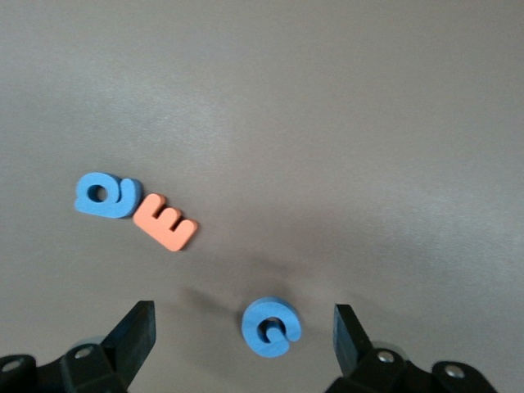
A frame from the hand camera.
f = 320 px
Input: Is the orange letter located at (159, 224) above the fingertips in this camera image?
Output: Yes.
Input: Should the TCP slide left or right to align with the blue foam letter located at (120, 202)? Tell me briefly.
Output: Left, that's it.
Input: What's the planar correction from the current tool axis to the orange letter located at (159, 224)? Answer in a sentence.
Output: To line the gripper up with the orange letter located at (159, 224) in its own frame, it should move 47 mm left and 48 mm up.
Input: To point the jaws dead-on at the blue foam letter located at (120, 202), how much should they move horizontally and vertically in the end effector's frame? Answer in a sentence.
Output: Aligning the claw with the blue foam letter located at (120, 202) in the tool frame takes 69 mm left and 60 mm up.
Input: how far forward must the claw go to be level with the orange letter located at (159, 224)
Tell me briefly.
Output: Roughly 14 mm.
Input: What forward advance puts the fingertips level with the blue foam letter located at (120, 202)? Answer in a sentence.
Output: The blue foam letter located at (120, 202) is 15 mm ahead.
